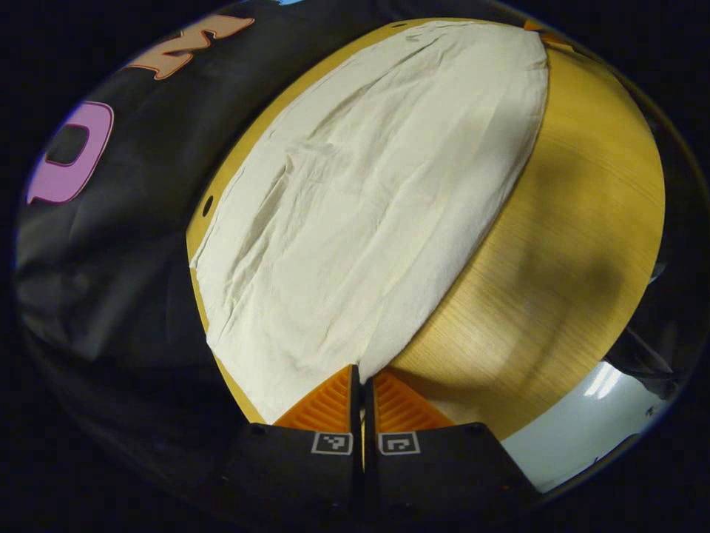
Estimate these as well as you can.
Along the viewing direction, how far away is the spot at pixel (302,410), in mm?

85 mm, roughly.

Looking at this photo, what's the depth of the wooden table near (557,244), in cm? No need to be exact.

9 cm from the camera.

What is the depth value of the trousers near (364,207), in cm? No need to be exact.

16 cm or so.

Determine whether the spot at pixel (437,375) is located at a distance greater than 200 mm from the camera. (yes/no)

No

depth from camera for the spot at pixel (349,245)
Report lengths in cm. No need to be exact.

16 cm.

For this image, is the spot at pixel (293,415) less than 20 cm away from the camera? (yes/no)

Yes

